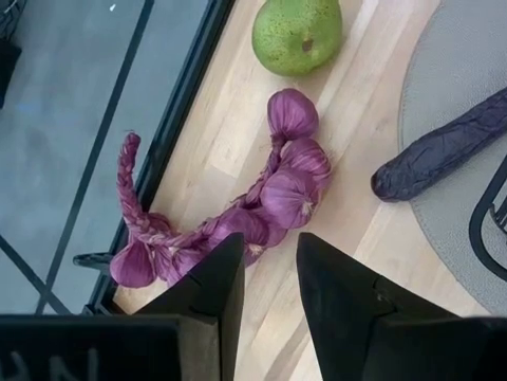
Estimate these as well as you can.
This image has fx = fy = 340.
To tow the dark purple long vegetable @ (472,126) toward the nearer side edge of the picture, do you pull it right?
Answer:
Yes
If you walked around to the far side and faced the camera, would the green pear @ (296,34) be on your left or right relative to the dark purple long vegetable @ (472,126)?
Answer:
Right
